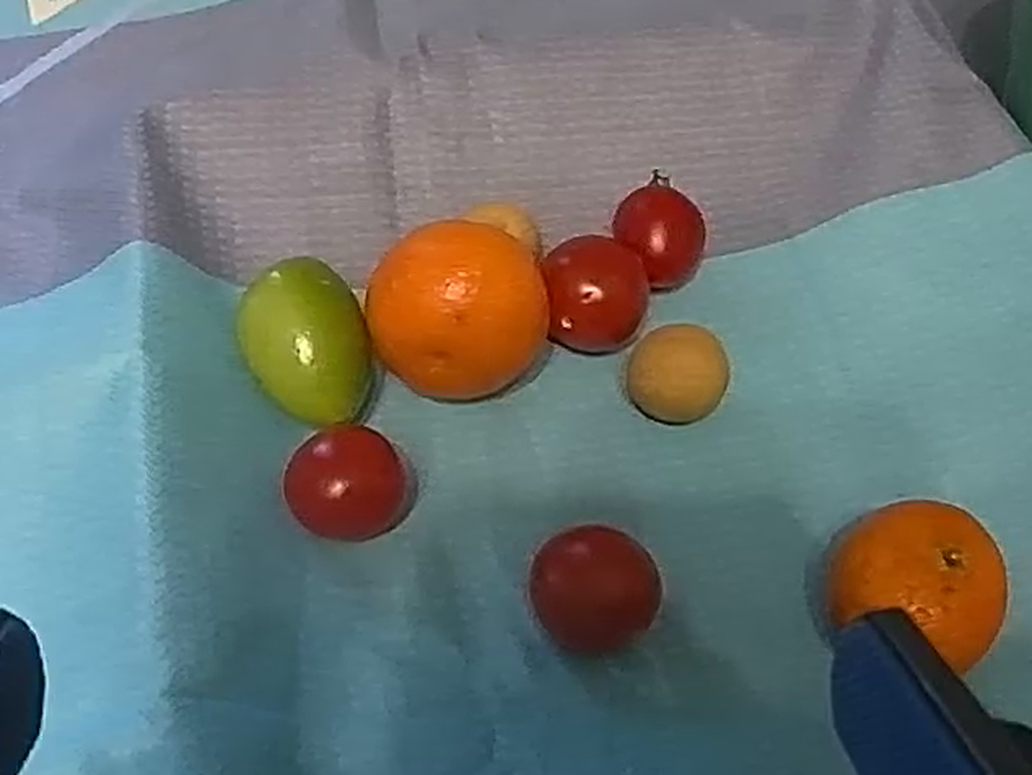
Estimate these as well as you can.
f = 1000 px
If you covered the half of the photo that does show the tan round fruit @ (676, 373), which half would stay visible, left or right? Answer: Left.
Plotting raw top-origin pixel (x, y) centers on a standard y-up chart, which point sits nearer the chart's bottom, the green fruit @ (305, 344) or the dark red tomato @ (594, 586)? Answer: The green fruit.
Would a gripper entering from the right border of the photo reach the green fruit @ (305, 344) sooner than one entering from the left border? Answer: No.
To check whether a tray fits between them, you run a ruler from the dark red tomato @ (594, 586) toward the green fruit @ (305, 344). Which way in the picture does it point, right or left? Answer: Left.
